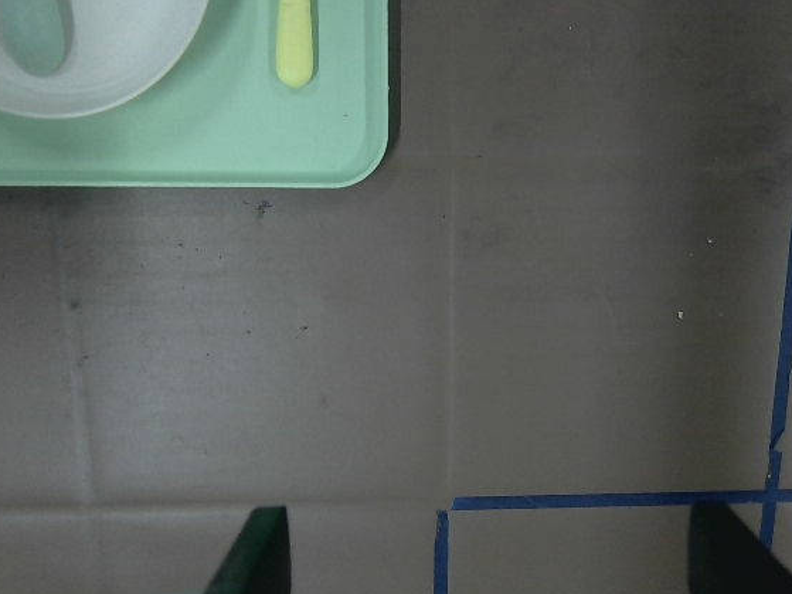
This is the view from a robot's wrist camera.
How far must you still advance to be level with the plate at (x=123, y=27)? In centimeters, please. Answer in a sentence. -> The forward distance from the fingertips along the gripper's axis to the plate at (x=123, y=27) is 25.7 centimeters.
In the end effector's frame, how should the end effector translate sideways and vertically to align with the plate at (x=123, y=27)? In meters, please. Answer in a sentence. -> The in-plane displacement from the gripper axis to the plate at (x=123, y=27) amounts to 0.201 meters to the left and 0.184 meters up.
